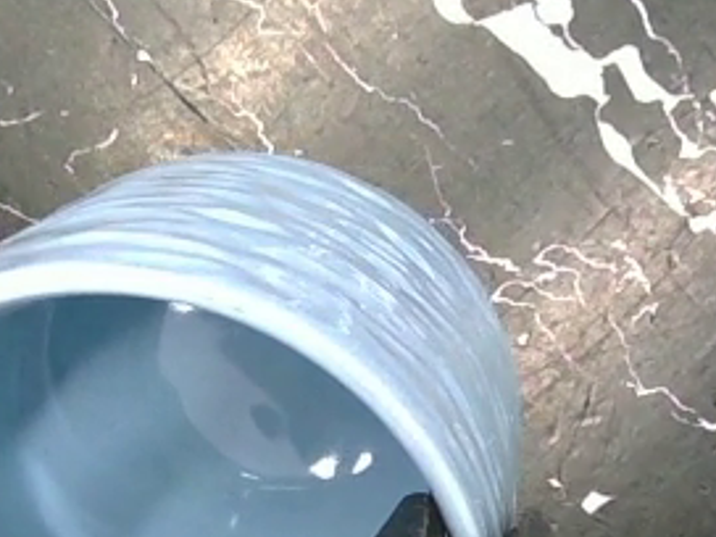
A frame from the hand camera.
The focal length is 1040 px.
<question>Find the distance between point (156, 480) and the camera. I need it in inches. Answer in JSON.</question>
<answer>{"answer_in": 7.1}</answer>
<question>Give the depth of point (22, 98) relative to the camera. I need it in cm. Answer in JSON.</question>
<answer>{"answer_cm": 22.7}</answer>
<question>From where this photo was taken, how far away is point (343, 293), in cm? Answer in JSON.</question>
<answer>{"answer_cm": 13.0}</answer>
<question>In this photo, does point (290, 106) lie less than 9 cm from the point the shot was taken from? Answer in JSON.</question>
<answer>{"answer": false}</answer>
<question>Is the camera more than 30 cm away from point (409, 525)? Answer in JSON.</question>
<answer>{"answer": false}</answer>
